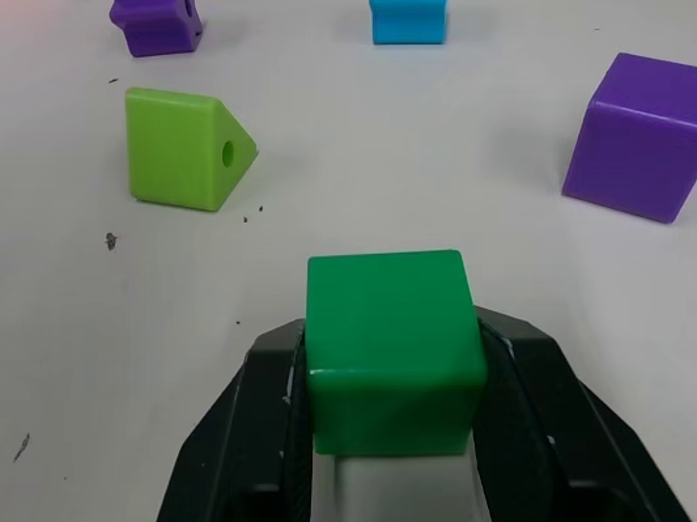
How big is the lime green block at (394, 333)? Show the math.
Real size ≈ 3.6 cm
Opposite edges: (392, 254), (399, 454)
Size in the image = √((399 − 392)² + (454 − 254)²) = 200 px
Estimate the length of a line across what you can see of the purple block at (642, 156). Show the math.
Real size ≈ 3.8 cm
Opposite edges: (626, 211), (672, 63)
Size in the image = √((672 − 626)² + (211 − 63)²) = 155 px
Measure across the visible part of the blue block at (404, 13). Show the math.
Real size ≈ 2.8 cm
Opposite edges: (372, 13), (445, 13)
Size in the image = 445 − 372 = 73 px
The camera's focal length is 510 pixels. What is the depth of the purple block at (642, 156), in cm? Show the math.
Distance = focal length × real size / size in the image = 510 × 3.8 / 155 = 12.5 cm
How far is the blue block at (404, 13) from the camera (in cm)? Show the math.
Distance = focal length × real size / size in the image = 510 × 2.8 / 73 = 19.6 cm
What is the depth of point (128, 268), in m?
0.133
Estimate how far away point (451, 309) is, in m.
0.085
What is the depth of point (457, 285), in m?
0.088
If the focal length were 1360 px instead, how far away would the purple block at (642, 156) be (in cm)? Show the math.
Distance = focal length × real size / size in the image = 1360 × 3.8 / 155 = 33.3 cm
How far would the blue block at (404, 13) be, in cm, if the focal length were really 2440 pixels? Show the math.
Distance = focal length × real size / size in the image = 2440 × 2.8 / 73 = 93.6 cm
